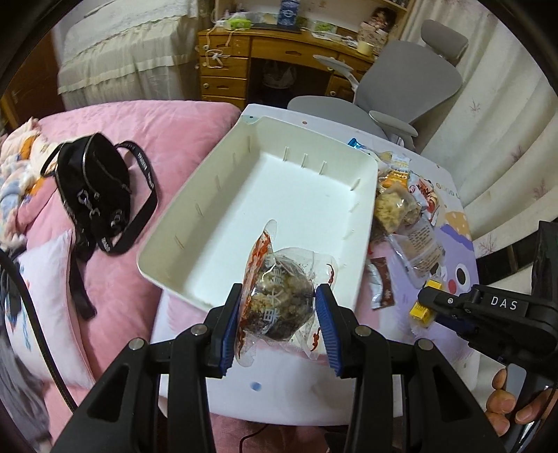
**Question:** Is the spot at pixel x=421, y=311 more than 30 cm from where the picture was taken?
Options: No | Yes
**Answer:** No

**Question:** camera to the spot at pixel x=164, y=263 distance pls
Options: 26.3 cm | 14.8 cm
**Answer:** 26.3 cm

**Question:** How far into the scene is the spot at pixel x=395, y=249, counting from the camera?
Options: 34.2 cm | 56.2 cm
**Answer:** 34.2 cm

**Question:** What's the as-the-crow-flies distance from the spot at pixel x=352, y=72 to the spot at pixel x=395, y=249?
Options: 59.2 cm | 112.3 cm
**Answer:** 112.3 cm

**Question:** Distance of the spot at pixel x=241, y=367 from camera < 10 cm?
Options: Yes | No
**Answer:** No

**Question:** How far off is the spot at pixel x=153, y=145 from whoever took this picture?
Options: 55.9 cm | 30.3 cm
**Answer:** 55.9 cm

